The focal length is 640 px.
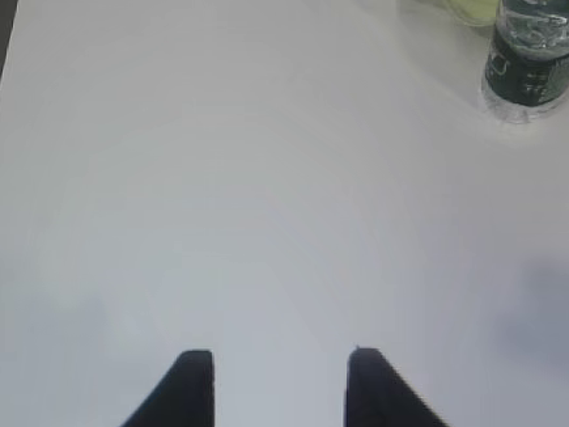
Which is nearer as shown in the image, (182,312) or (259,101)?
(182,312)

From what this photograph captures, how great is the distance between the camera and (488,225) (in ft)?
1.518

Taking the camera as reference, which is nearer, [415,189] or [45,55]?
[415,189]

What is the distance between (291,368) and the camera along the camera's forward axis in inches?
17.31

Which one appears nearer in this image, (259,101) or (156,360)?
(156,360)

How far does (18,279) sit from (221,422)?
0.201 m

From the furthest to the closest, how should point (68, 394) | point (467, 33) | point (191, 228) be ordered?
point (467, 33)
point (191, 228)
point (68, 394)

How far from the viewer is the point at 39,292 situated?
1.622ft

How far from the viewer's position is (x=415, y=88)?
0.522 metres

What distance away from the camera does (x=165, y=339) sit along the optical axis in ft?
1.518

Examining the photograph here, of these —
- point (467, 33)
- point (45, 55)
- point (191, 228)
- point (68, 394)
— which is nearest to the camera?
point (68, 394)

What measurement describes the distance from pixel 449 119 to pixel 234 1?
0.745 ft

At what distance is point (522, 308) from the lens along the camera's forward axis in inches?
17.09

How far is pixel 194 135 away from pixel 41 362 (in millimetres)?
213

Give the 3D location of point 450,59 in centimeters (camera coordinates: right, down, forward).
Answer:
(13.4, -12.4, 52.8)

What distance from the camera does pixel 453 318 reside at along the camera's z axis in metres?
0.438

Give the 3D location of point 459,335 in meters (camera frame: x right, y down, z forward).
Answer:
(0.117, 0.082, 0.432)

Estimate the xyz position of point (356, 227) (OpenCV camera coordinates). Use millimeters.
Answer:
(53, 10, 477)

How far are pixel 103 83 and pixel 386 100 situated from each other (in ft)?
0.820

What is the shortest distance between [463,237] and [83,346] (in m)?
0.287

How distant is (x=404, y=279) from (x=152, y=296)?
18.6 cm

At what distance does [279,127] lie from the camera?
0.525 m

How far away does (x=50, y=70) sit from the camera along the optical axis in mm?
590
